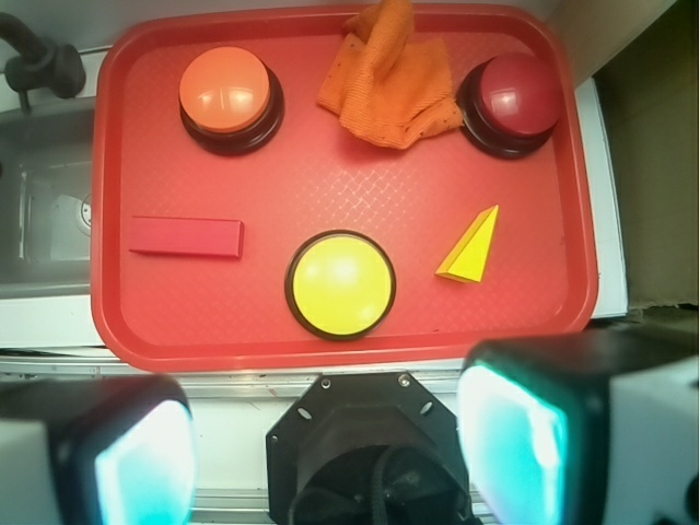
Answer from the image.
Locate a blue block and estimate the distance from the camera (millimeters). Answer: not in frame
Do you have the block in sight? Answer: yes
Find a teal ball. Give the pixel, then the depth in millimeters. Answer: no teal ball visible
